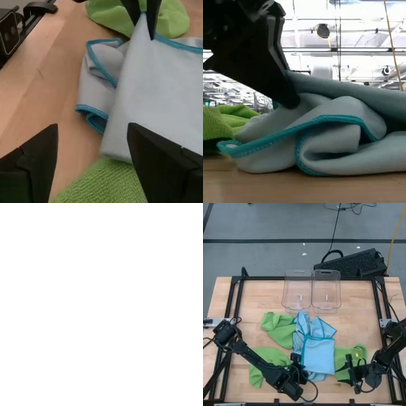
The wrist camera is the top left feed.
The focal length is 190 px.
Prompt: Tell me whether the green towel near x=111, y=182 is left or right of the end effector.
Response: right

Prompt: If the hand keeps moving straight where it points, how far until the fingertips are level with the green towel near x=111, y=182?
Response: ~0.008 meters

